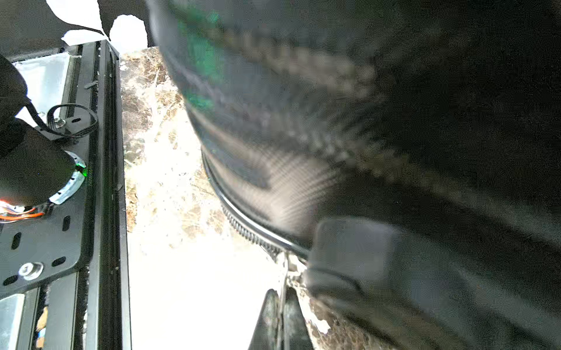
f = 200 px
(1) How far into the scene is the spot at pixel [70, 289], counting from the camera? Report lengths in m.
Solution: approximately 0.167 metres
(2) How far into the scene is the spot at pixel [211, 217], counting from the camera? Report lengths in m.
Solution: approximately 0.201 metres
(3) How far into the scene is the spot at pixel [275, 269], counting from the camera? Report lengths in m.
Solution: approximately 0.177 metres
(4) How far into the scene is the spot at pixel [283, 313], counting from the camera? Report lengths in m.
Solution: approximately 0.075 metres
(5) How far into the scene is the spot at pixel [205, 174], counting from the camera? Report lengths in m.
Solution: approximately 0.225 metres
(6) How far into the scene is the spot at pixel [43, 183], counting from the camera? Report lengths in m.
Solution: approximately 0.187 metres
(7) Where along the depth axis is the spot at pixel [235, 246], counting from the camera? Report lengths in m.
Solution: approximately 0.187 metres
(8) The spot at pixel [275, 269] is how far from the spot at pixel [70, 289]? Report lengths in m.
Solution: approximately 0.175 metres
